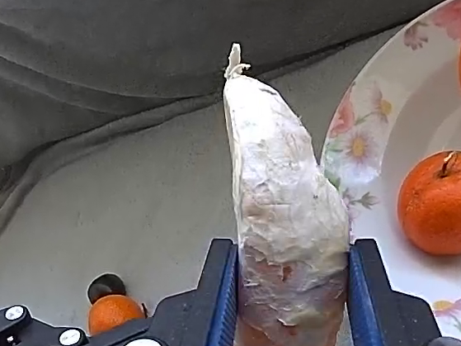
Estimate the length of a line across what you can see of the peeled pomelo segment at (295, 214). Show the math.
Real size ≈ 2.6 cm
Edge pixels: (235, 215), (347, 214)
Size in the image = √((347 - 235)² + (215 - 214)²) = 112 px
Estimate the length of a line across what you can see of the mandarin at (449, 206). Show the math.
Real size ≈ 4.0 cm
Edge pixels: (449, 150), (449, 257)
Size in the image = 257 - 150 = 107 px
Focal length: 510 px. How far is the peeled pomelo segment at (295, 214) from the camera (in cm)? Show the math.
Distance from the camera = focal length · real size / size in the image = 510 · 2.6 / 112 = 11.8 cm
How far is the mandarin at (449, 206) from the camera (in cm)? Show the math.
Distance from the camera = focal length · real size / size in the image = 510 · 4.0 / 107 = 19.1 cm
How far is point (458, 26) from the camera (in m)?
0.242
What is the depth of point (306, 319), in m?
0.115
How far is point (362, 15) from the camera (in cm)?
30.4
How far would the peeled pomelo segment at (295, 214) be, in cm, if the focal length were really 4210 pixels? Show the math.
Distance from the camera = focal length · real size / size in the image = 4210 · 2.6 / 112 = 97.7 cm
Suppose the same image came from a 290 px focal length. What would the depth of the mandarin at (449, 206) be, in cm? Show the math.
Distance from the camera = focal length · real size / size in the image = 290 · 4.0 / 107 = 10.8 cm
